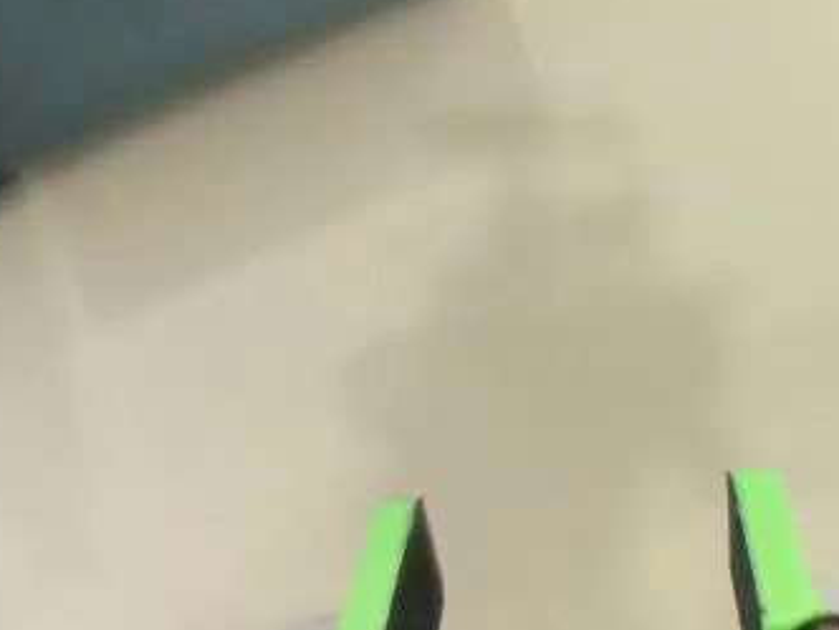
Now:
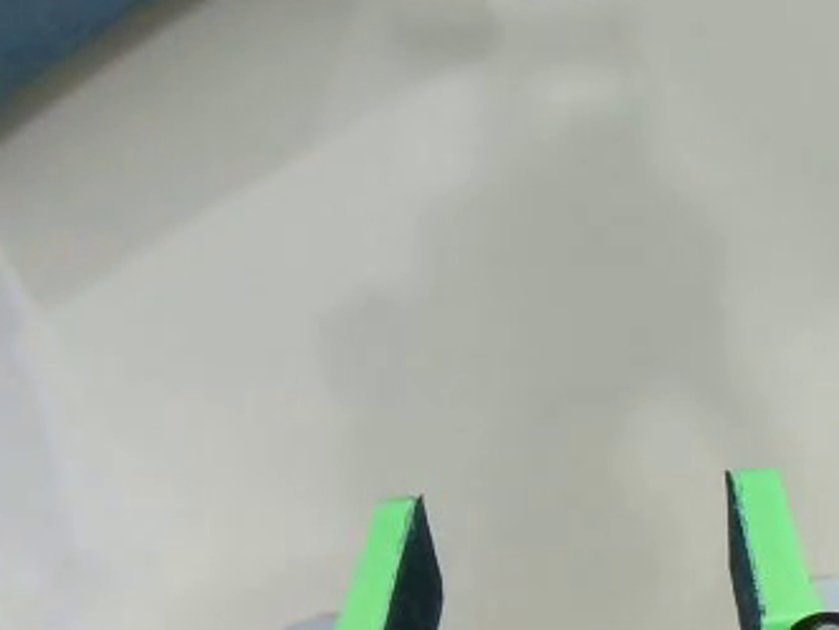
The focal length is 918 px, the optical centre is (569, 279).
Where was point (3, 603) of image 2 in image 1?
[20, 601]
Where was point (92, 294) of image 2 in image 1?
[146, 318]
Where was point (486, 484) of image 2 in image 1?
[498, 527]
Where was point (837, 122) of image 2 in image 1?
out of view
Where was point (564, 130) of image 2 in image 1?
[598, 210]
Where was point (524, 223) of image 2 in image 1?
[555, 291]
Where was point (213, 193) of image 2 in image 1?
[272, 237]
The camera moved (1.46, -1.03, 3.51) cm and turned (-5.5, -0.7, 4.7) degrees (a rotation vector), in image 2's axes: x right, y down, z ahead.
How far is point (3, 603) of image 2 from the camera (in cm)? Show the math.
Match in image 1: (20, 601)
Lens distortion: too large to triangulate
Depth by eye ≈ 35.2 cm
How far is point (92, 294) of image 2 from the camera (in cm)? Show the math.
Match in image 1: (146, 318)
Lens distortion: too large to triangulate
Depth by eye ≈ 33.3 cm
